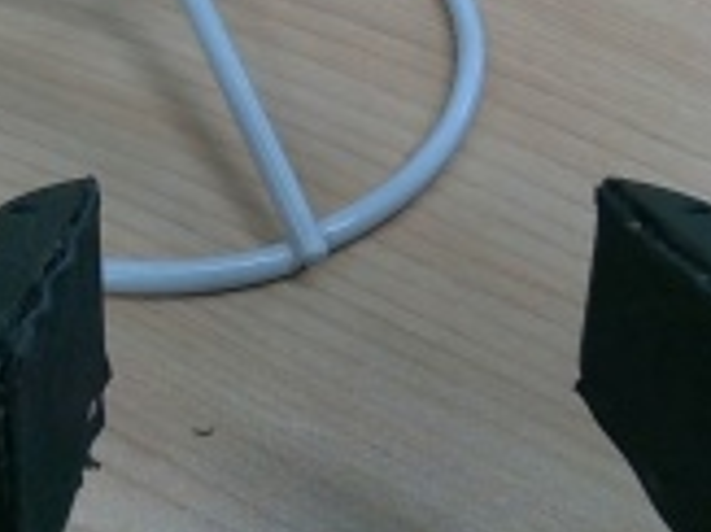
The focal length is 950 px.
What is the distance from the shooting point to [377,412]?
154mm

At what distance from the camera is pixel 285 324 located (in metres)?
0.160

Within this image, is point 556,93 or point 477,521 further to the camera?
point 556,93

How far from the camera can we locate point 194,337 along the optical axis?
15.6 cm

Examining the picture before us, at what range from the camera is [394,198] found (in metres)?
0.174

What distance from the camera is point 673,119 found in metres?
0.203

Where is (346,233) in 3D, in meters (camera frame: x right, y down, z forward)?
(-0.002, -0.006, 0.169)

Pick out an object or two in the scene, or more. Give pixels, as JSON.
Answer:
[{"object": "white ring", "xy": [150, 58]}]

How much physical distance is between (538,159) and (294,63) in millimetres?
53

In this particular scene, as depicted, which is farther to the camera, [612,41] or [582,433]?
[612,41]

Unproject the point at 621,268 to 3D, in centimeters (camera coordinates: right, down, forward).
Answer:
(2.6, 0.0, 9.6)

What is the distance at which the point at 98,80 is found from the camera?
18.3 centimetres

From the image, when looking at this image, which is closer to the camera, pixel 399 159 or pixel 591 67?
pixel 399 159

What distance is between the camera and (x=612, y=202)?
3.88 inches

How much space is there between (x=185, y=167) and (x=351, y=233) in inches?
1.32

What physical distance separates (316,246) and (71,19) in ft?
0.253

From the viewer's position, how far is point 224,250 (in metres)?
0.166
